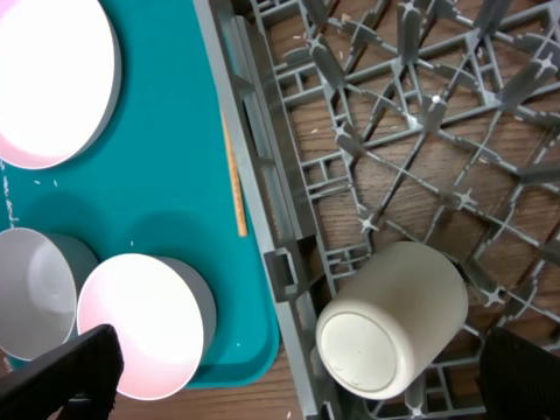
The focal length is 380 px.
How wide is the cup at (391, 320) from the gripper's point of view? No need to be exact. 57 mm
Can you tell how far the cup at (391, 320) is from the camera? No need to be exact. 182 mm
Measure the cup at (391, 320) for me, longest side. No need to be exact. 96 mm
